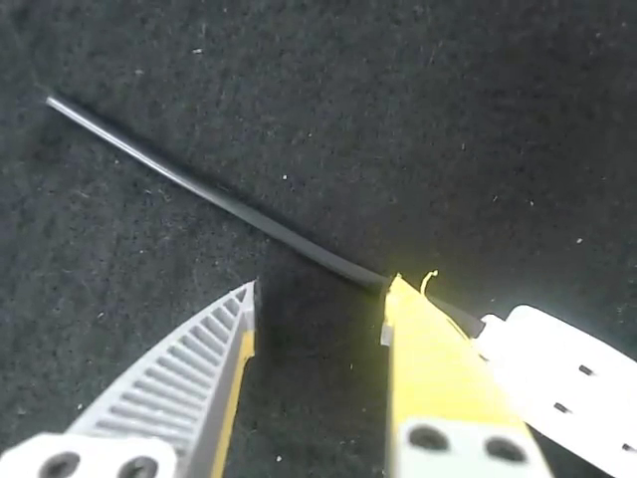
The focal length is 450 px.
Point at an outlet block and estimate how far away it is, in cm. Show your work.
Position in the image: (557, 368)
Edges: (539, 431), (595, 339)
Apparent size = sqrt((595 - 539)**2 + (431 - 339)**2) = 108 px
Physical size ~ 3.2 cm
Depth = focal length * physical size / apparent size = 450 * 3.2 / 108 = 13.3 cm
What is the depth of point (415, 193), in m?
0.136
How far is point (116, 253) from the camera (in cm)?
13.3
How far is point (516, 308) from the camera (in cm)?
13.7
